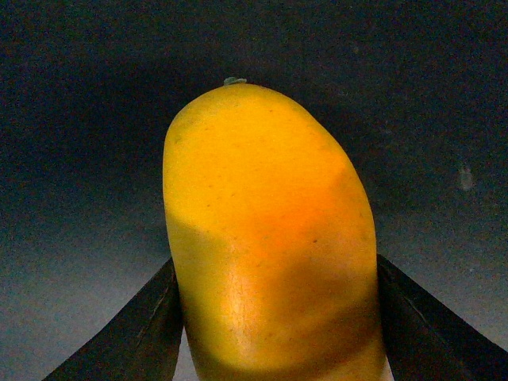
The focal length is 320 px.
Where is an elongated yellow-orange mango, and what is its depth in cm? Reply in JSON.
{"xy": [271, 222], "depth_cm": 7.3}
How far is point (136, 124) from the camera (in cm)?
12.7
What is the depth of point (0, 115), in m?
0.128
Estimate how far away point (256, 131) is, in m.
0.078
